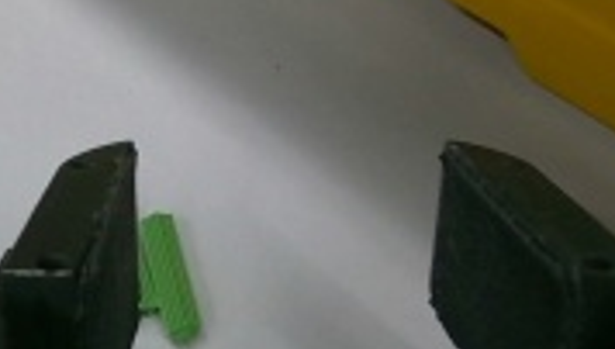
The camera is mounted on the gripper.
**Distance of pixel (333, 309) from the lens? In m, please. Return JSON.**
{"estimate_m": 0.142}

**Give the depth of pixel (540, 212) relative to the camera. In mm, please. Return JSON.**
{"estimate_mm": 86}

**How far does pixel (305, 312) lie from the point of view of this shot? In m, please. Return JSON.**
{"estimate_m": 0.141}

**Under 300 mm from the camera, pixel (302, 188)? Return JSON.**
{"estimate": true}

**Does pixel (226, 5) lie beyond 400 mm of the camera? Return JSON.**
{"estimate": false}

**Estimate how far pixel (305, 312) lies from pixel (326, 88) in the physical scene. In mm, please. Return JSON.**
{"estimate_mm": 51}

